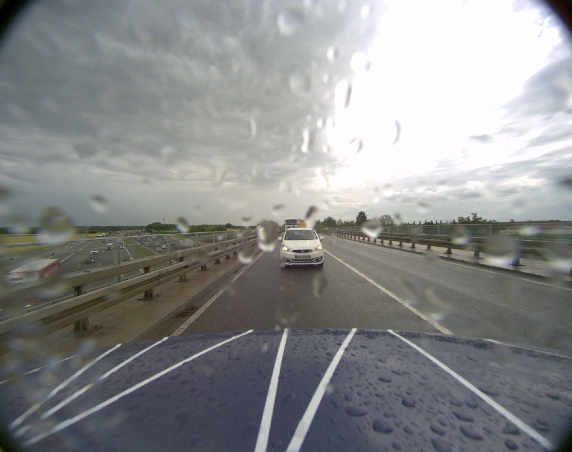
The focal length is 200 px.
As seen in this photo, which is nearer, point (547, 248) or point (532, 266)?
point (547, 248)

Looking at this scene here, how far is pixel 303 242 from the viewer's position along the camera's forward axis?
811cm

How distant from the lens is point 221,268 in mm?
7827

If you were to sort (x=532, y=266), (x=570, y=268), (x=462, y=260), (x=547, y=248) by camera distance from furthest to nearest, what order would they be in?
(x=462, y=260) → (x=532, y=266) → (x=547, y=248) → (x=570, y=268)

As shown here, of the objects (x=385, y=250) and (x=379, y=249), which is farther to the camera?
(x=379, y=249)

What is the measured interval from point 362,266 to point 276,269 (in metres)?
3.38

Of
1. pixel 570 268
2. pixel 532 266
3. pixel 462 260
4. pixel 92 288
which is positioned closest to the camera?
pixel 92 288

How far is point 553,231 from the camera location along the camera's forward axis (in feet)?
26.0

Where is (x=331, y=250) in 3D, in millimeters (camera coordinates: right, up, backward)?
(2891, -1446, -13204)

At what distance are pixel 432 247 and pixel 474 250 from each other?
2.17m

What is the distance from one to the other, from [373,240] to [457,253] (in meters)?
9.37

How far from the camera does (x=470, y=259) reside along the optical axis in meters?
8.29

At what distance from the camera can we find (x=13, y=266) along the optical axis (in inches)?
112

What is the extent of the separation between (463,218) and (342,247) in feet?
151

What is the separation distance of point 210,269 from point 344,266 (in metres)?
5.20

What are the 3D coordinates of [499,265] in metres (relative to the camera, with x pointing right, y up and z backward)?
(7.28, -1.28, -6.87)

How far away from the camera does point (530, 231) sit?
867cm

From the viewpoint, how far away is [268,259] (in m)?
10.4

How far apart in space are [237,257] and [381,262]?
6.98 metres

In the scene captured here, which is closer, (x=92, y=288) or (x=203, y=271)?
(x=92, y=288)

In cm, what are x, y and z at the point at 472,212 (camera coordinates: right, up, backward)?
(3999, 330, -4337)

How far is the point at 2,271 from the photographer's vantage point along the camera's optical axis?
2.79 m

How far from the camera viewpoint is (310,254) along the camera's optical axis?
24.8 feet
